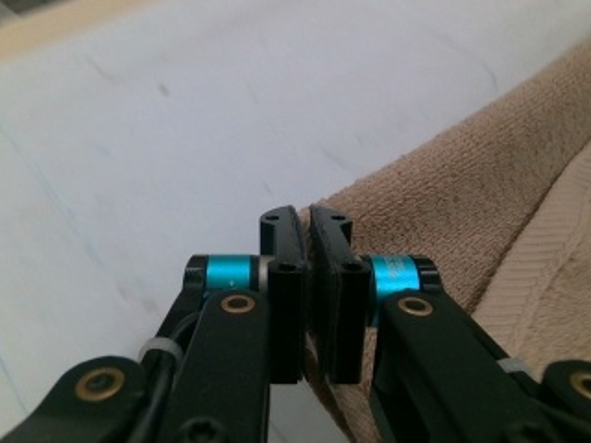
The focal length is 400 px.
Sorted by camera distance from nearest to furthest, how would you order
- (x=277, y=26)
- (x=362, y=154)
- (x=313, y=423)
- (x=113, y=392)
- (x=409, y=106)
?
(x=113, y=392) → (x=313, y=423) → (x=362, y=154) → (x=409, y=106) → (x=277, y=26)

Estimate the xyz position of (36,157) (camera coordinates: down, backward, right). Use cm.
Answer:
(-3.6, -21.2, -14.5)

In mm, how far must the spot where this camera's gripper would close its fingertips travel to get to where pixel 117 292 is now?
105

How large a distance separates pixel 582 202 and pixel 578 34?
18.1 cm

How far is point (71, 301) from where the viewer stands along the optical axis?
17.1 centimetres

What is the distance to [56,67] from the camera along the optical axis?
0.25 m

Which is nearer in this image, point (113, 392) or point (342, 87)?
point (113, 392)

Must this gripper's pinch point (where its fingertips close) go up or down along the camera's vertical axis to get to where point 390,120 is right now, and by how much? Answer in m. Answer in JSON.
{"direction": "up", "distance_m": 0.069}

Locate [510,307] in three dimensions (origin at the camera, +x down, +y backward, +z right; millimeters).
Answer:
(38, -182, 93)

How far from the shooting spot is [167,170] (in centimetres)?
21.5

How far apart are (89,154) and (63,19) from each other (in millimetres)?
144

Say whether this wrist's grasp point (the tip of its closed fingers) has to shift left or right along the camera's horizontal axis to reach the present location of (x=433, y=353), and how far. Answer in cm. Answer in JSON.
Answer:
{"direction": "right", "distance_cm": 2.1}

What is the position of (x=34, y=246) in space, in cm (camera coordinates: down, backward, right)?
(1.2, -18.3, -12.7)

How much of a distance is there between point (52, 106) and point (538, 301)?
0.924 ft

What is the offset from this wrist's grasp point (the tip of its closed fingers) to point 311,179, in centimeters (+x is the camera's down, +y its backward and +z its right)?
(-3.0, -10.6, 0.8)

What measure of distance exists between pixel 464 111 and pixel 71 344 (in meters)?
0.26

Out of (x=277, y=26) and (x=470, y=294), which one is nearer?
(x=470, y=294)

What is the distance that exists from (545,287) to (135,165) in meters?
0.21

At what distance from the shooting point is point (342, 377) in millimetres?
85

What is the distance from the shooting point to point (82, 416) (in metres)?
0.05

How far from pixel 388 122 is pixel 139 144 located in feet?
0.49

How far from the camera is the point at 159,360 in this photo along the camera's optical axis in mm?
62

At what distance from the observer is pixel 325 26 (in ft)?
0.99

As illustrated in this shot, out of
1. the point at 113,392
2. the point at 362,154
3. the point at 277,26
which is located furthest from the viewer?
the point at 277,26

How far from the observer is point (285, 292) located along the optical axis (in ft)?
0.27

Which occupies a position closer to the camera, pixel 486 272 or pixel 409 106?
pixel 486 272

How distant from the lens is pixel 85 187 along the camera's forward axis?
0.20 meters
